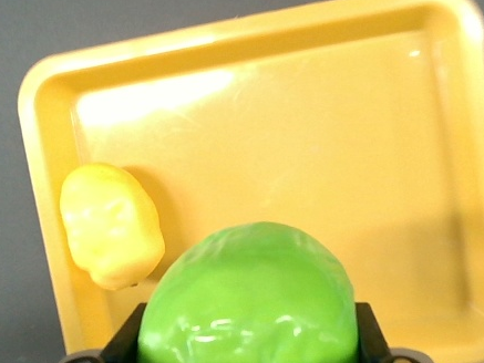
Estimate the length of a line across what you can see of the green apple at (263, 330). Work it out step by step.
Real size ≈ 6.5 cm
Edges: (140, 330), (357, 330)
Apparent size = 357 - 140 = 217 px
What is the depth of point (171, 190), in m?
0.331
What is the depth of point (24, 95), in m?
0.303
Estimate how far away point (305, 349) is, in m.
0.118
